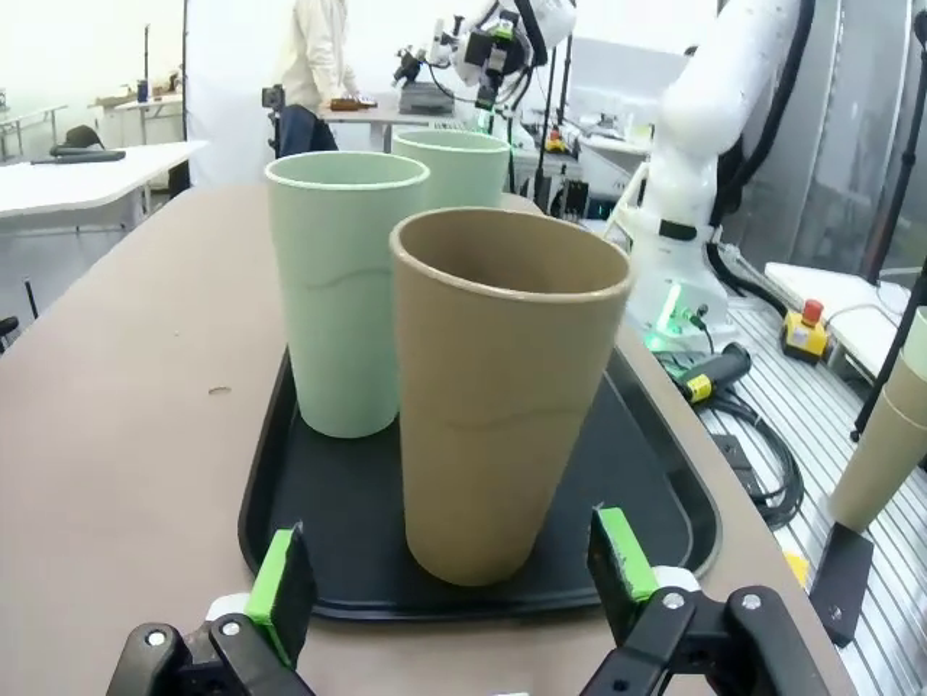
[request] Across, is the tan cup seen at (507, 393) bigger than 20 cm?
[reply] No
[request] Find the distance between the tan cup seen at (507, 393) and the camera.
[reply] 0.167 m
